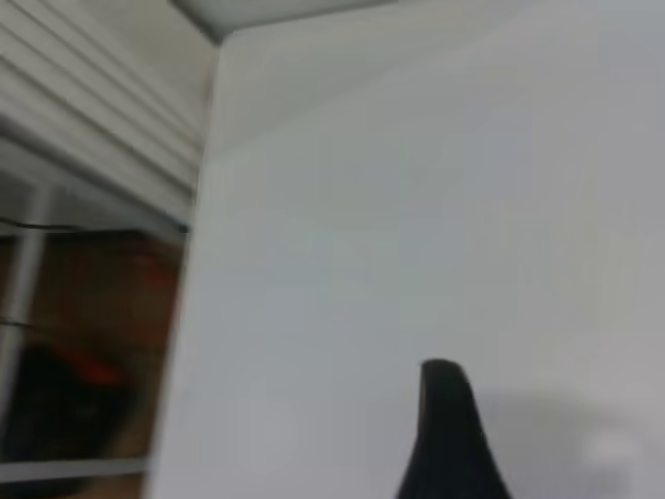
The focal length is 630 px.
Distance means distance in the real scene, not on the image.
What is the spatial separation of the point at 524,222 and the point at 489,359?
0.123 metres

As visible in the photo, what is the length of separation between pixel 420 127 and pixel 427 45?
0.088 metres

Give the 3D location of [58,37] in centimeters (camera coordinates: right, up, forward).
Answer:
(-28.2, 22.1, 64.6)

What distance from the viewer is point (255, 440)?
60.5 cm

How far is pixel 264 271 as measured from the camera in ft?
2.101

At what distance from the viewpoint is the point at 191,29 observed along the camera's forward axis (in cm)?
70.7

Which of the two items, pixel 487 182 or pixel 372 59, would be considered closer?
pixel 487 182

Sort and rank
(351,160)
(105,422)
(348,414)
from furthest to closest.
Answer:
(105,422) → (351,160) → (348,414)

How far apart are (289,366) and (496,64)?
0.347m

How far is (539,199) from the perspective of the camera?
0.561 metres

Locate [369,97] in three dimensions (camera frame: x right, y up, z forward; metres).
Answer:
(0.030, 0.162, 0.646)

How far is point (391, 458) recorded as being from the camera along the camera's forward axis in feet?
0.298

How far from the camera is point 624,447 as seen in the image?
19.65 inches

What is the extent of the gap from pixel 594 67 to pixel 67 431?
1.876 metres

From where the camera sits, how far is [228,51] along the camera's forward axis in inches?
28.45

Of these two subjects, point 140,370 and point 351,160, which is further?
point 140,370

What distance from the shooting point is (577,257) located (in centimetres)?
54.0

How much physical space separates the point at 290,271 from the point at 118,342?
1.618 meters

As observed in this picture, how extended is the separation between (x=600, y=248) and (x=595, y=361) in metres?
0.093

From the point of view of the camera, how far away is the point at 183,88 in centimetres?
75.5

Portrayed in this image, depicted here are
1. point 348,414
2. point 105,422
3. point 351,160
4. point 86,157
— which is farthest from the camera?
point 105,422

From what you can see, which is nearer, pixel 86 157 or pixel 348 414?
pixel 348 414

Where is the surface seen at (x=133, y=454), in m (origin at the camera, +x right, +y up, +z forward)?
(-0.626, -0.602, 1.953)
